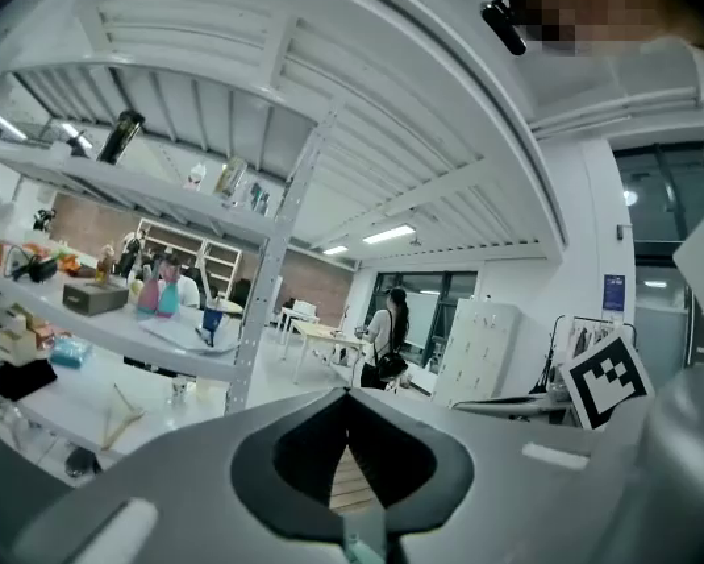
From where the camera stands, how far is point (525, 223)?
218.8cm

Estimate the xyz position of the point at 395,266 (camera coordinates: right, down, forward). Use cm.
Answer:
(110.5, -39.1, 500.2)

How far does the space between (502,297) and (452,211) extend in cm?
162.3

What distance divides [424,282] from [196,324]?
15.280 feet

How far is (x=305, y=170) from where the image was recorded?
547mm

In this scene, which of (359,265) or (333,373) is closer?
(333,373)

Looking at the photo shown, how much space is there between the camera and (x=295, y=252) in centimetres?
537.3

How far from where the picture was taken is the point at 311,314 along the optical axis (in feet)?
15.63

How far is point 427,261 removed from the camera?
4.37 meters

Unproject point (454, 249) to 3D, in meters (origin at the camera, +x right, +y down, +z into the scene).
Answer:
(2.100, -0.676, 3.816)

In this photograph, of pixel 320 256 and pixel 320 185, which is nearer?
pixel 320 185

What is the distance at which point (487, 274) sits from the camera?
313.9 centimetres

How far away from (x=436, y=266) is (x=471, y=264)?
877mm

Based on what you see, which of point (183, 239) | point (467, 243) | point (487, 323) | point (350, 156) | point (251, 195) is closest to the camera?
point (251, 195)

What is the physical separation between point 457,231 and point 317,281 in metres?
3.68

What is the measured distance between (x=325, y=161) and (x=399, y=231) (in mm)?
1403

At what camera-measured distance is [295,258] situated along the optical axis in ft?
17.61

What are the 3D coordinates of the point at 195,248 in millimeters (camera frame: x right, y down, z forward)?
(-3954, -896, 4247)

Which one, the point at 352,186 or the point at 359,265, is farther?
the point at 359,265

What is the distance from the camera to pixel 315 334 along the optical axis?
108.15 inches

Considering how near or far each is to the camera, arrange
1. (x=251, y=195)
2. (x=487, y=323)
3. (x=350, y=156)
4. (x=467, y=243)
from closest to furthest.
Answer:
(x=251, y=195), (x=350, y=156), (x=487, y=323), (x=467, y=243)

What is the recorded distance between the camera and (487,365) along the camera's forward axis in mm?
2304

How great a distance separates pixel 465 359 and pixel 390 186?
2.68 metres
